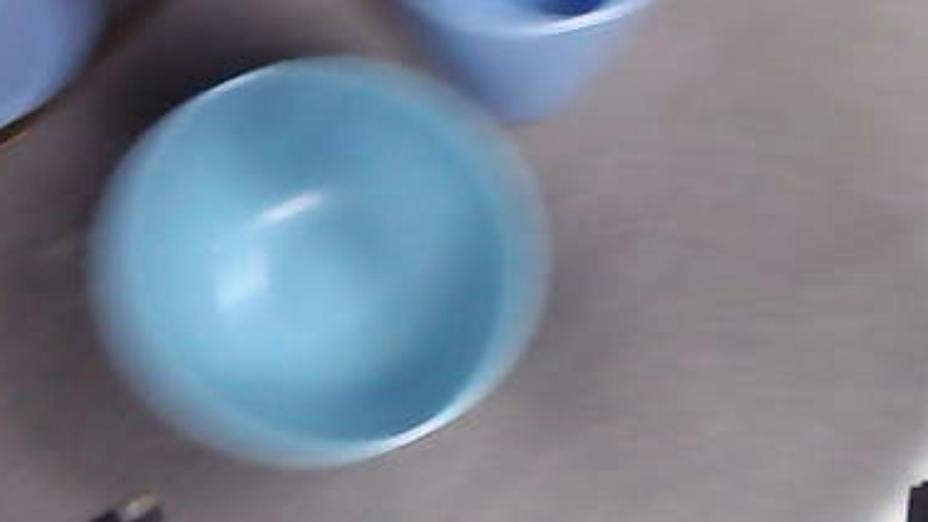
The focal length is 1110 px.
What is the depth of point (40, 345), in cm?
37.0
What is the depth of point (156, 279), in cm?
33.5
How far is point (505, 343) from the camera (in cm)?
32.7
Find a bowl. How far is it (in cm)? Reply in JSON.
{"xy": [318, 247], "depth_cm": 37.5}
